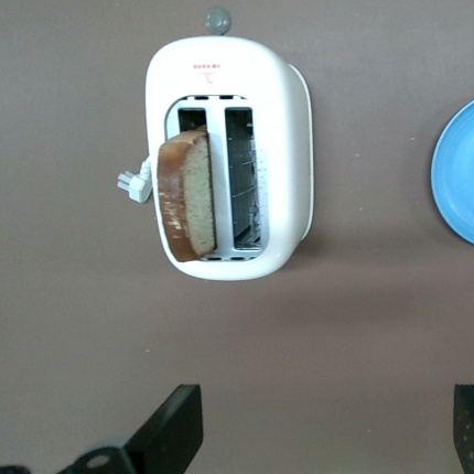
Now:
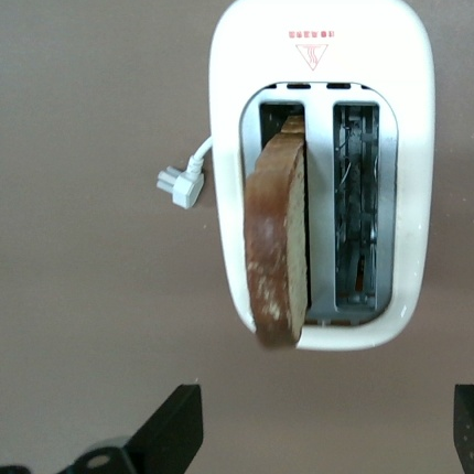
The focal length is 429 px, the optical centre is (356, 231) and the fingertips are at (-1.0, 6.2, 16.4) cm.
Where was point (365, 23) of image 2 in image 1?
[239, 59]
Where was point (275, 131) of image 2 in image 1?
[189, 128]
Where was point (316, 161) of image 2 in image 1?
[215, 145]
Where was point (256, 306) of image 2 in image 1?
[164, 220]
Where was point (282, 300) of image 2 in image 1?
[180, 217]
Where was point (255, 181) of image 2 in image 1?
[165, 146]
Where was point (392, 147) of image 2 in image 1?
[262, 135]
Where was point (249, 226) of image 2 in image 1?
[159, 171]
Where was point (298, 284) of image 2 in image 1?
[200, 220]
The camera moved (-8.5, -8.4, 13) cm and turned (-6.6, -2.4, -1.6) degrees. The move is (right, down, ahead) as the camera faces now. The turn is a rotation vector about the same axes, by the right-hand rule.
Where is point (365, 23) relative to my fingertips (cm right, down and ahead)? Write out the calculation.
Same point in image 1: (239, 59)
Lens distortion: small
Corrected for the turn = (239, 59) rotated by (6.6, 2.4, 1.6) degrees = (258, -2)
Disparity in x = 258 − 365 = -107 px
Pixels from centre = 258 − 356 = -98 px
Depth = (focal length × move right − pixels from centre × move ahead) / disparity = (429 × (-8.5) − (-98) × 13) / (-107) = (-3646.5 − (-1274)) / (-107) = -2372.5 / (-107) = 22.2 cm
Right of the camera = (x − centre x) × depth / focal length = (365 − 356) × 22.2 / 429 = 0.5 cm
Down from the camera = (y − centre y) × depth / focal length = (23 − 231) × 22.2 / 429 = -10.8 cm
Offset = (right, down, depth) − fingertips = (0.5, -10.8, 22.2) − (-1.0, 6.2, 16.4) = (1.5, -17.0, 5.8) cm
Would the fingertips close on that exact spot? no
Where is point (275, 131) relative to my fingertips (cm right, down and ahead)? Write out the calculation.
Same point in image 1: (189, 128)
Lens distortion: small
Corrected for the turn = (189, 128) rotated by (6.6, 2.4, 1.6) degrees = (208, 72)
Disparity in x = 208 − 275 = -67 px
Pixels from centre = 208 − 356 = -148 px
Depth = (focal length × move right − pixels from centre × move ahead) / disparity = (429 × (-8.5) − (-148) × 13) / (-67) = (-3646.5 − (-1924)) / (-67) = -1722.5 / (-67) = 25.7 cm
Right of the camera = (x − centre x) × depth / focal length = (275 − 356) × 25.7 / 429 = -4.9 cm
Down from the camera = (y − centre y) × depth / focal length = (131 − 231) × 25.7 / 429 = -6.0 cm
Offset = (right, down, depth) − fingertips = (-4.9, -6.0, 25.7) − (-1.0, 6.2, 16.4) = (-3.9, -12.2, 9.3) cm
Would the fingertips close on that exact spot? no
